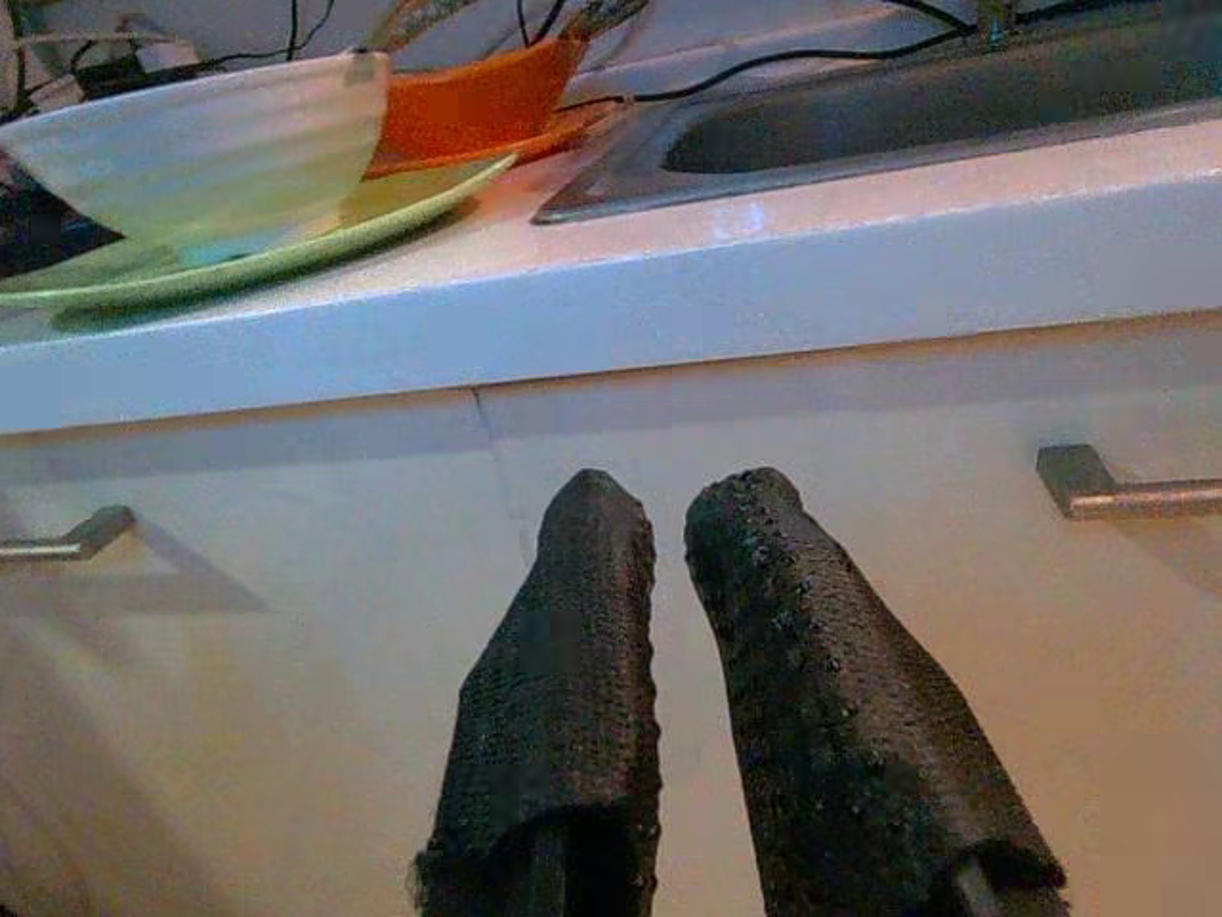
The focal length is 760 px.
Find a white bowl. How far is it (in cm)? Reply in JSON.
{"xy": [222, 167], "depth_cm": 27.6}
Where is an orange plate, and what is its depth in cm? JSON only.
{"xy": [569, 125], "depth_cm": 51.1}
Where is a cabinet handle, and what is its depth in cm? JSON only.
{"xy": [1079, 482], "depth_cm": 20.6}
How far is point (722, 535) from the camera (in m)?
0.09
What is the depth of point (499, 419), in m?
0.25
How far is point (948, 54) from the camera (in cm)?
52.4
